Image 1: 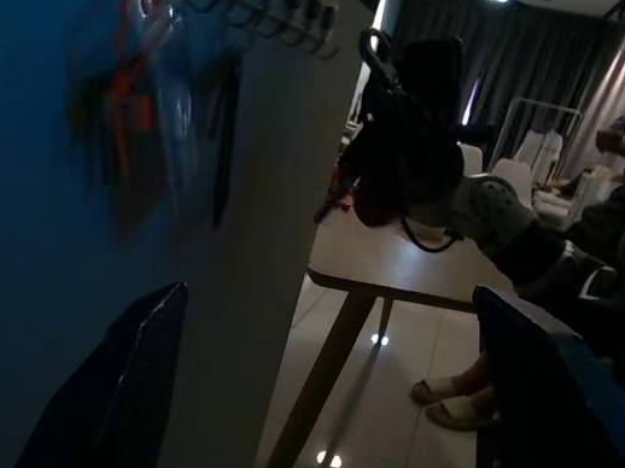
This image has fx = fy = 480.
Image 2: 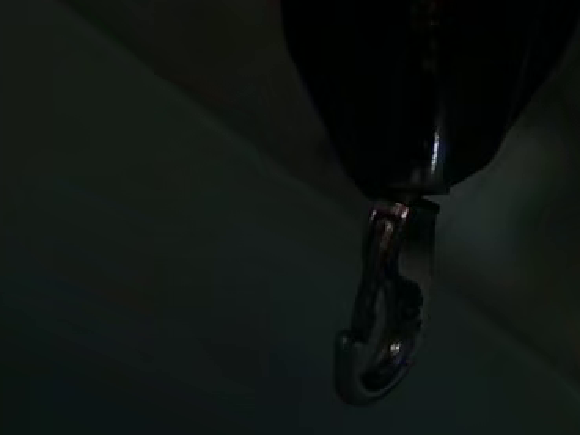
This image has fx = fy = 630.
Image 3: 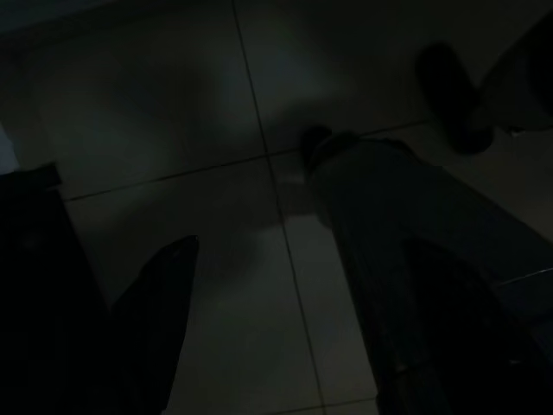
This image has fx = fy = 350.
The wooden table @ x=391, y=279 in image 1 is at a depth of 71.2 centimetres.
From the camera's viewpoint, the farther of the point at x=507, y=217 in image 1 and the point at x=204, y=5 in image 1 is the point at x=507, y=217 in image 1.
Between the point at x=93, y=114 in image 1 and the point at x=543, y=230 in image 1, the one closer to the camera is the point at x=93, y=114 in image 1.
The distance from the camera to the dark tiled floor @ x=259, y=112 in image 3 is 56.5 centimetres.
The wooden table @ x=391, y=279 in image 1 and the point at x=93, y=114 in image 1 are 56.1 centimetres apart.
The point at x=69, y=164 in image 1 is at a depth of 20.1 centimetres.
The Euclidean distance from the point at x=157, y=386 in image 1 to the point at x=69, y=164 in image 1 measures 15.0 centimetres.
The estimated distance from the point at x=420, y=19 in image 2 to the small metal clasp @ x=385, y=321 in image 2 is 4.5 centimetres.
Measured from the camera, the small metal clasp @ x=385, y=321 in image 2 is 9.7 centimetres away.
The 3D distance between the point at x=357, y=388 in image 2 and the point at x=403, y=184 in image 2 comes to 3.3 centimetres.
